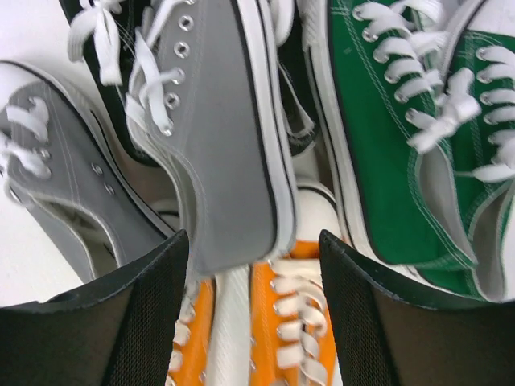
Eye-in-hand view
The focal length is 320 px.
<question>What lateral offset do the fingertips have to make up to be aligned with the grey shoe near x=204, y=112? Report lengths in meters.</question>
<answer>Left: 0.03 m.</answer>
<question>Find the distance between the orange shoe near x=294, y=349 and the camera. Report lengths in meters.</question>
<answer>0.22 m.</answer>
<question>Say how far the tool tip is from the green sneaker near x=394, y=184. Report lengths in meters.</question>
<answer>0.12 m.</answer>
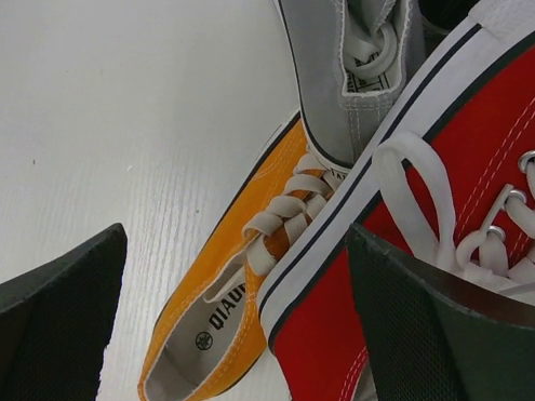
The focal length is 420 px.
<question>What lateral offset do the fingertips have to make up to be aligned with the red shoe near x=494, y=105? Report lengths in meters.</question>
<answer>Right: 0.08 m.</answer>
<question>Find the distance between the red shoe near x=494, y=105 and the camera. Report lengths in meters.</question>
<answer>0.13 m.</answer>
<question>Say how far the tool tip is from the orange shoe near x=209, y=339. Report lengths in meters.</question>
<answer>0.15 m.</answer>
